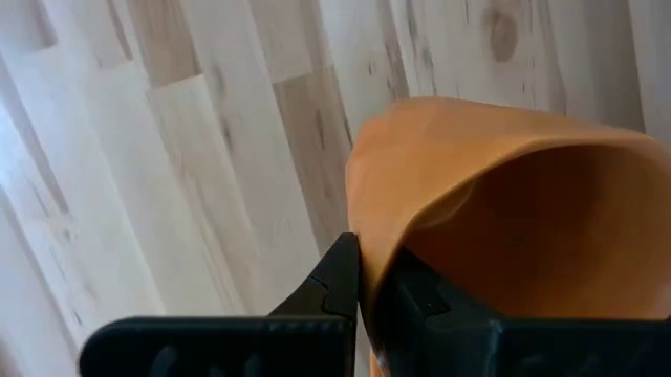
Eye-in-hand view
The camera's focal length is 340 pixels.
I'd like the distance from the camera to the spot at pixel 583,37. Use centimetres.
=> 21.3
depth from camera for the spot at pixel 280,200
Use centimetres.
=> 24.7
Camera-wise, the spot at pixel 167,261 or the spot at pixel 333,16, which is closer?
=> spot at pixel 333,16
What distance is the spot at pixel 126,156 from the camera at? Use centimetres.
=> 24.6
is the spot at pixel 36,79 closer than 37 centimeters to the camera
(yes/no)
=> yes
